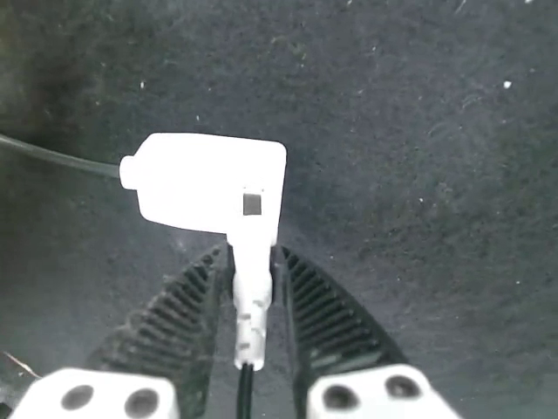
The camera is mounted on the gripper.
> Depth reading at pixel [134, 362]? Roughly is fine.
8cm.
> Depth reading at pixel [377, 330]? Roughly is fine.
9cm.
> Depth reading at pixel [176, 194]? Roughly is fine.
13cm.
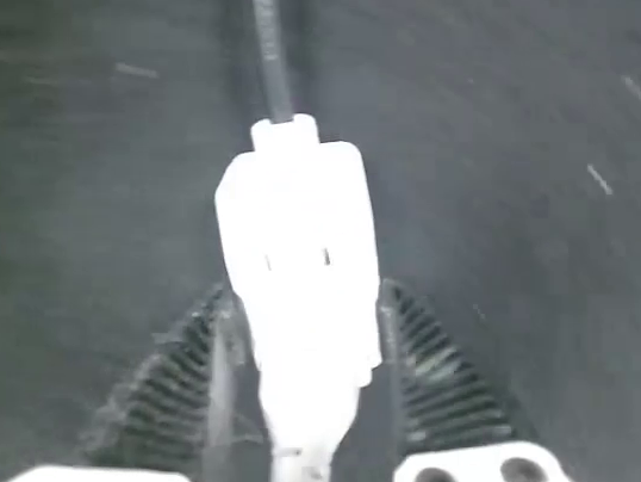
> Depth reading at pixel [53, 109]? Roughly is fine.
11cm.
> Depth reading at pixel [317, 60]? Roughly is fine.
11cm.
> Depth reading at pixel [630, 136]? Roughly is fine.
13cm.
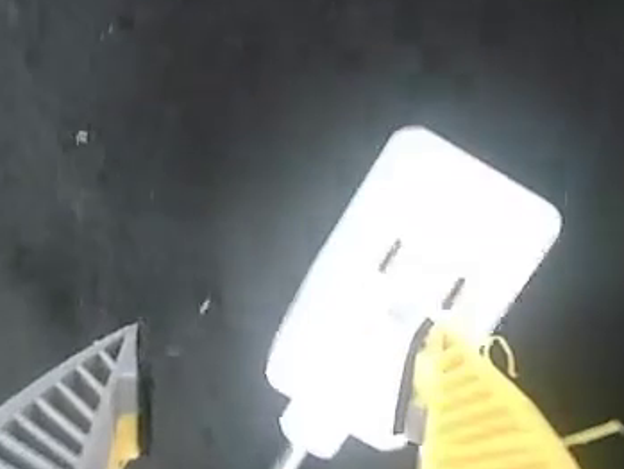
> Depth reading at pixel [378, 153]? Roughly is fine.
15cm.
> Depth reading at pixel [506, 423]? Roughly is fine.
11cm.
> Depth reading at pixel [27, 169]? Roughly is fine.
16cm.
